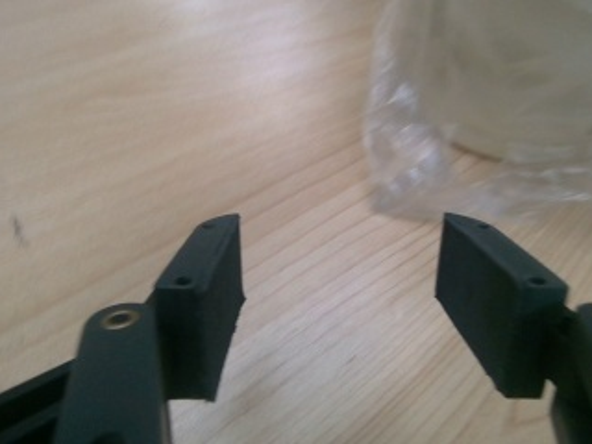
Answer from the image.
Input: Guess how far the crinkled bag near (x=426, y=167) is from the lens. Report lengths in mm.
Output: 171mm
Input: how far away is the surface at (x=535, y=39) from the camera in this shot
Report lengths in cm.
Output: 15.6cm
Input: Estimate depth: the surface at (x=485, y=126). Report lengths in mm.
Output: 191mm
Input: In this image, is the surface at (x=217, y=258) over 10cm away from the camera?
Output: no
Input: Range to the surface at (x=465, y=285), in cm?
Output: 9.0cm
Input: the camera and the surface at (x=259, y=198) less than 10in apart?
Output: yes
